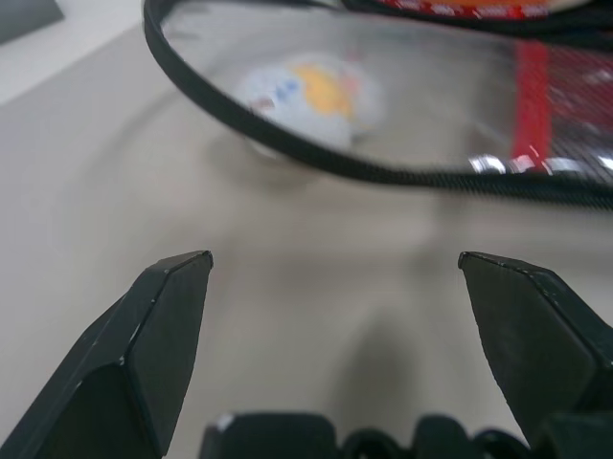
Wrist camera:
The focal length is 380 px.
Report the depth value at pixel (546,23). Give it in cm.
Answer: 20.2 cm.
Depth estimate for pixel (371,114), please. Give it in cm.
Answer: 17.4 cm.
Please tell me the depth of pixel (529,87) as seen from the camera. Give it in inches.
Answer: 6.4 in.
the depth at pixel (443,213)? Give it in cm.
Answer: 15.0 cm.
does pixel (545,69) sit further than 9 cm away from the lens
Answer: Yep.
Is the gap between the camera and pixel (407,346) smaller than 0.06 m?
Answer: Nope.
